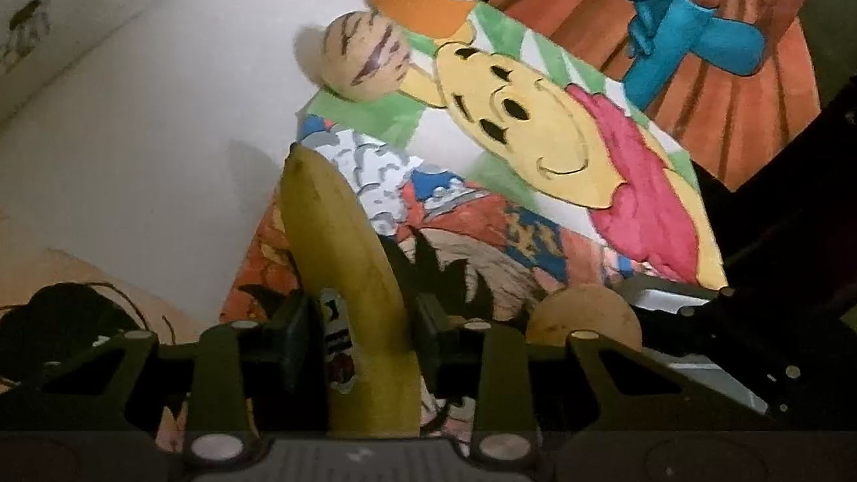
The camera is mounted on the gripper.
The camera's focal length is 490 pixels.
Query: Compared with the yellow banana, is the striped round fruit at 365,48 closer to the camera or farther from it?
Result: farther
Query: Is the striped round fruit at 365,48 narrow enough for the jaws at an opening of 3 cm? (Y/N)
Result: N
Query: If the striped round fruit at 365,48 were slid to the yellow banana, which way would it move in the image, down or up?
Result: down
